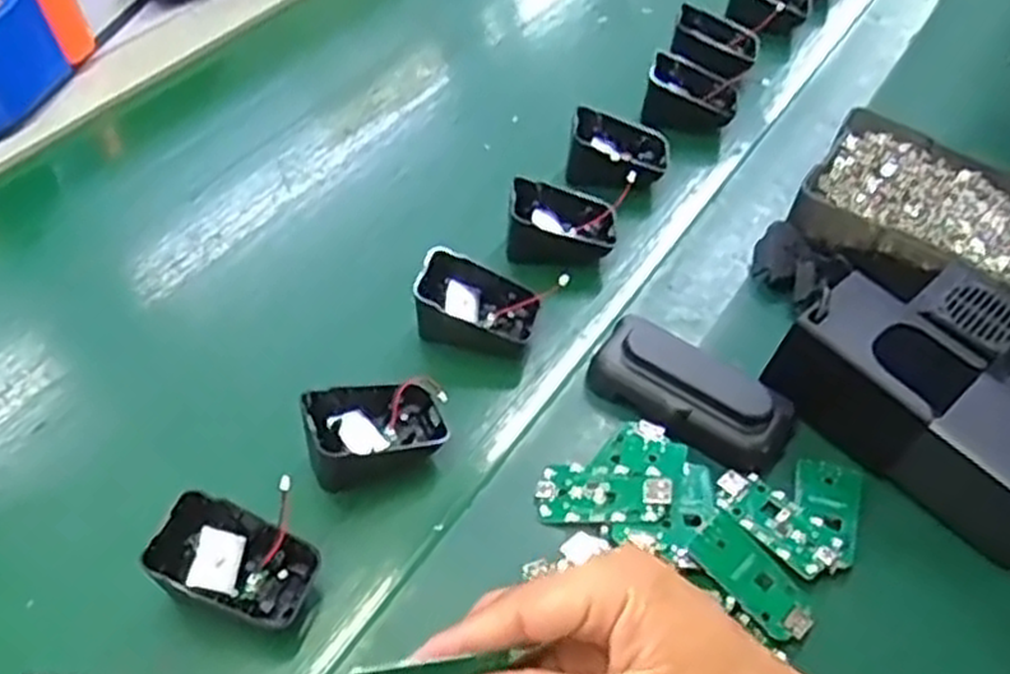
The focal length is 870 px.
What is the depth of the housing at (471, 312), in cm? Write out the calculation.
Endpoints: (412, 288), (534, 325)
True size: about 7.2 cm
Size in pixels = sqrt((534 - 412)^2 + (325 - 288)^2) = 127 px
Distance = focal length * true size / size in pixels = 870 * 7.2 / 127 = 49.3 cm
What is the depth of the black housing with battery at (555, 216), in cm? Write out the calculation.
Endpoints: (507, 224), (615, 225)
True size: about 6.7 cm
Size in pixels = sqrt((615 - 507)^2 + (225 - 224)^2) = 108 px
Distance = focal length * true size / size in pixels = 870 * 6.7 / 108 = 54.0 cm
